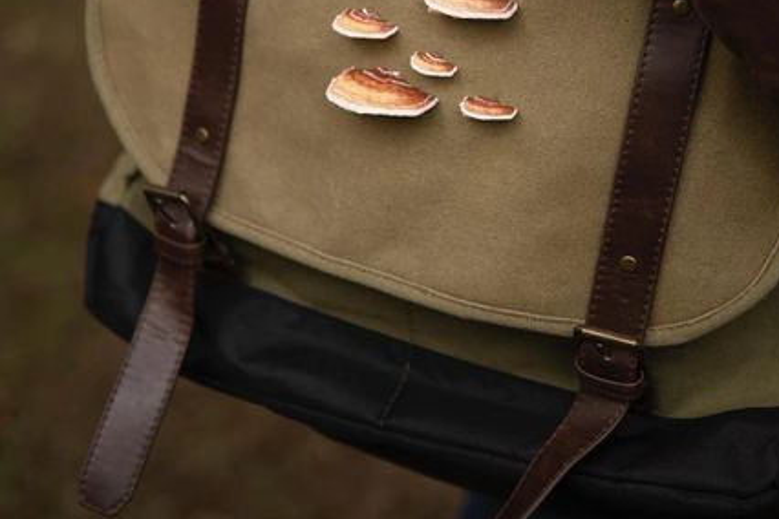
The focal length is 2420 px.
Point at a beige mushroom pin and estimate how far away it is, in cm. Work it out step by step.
Location: (377, 94)
Edge pixels: (328, 84), (436, 103)
Span in pixels = sqrt((436 - 328)^2 + (103 - 84)^2) = 110 px
Physical span ≈ 5.0 cm
Depth = focal length * physical span / span in pixels = 2420 * 5.0 / 110 = 110.0 cm
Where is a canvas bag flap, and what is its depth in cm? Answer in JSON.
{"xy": [434, 163], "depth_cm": 110.8}
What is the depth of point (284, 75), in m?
1.154
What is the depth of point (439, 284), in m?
1.110
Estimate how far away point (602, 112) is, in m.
1.067
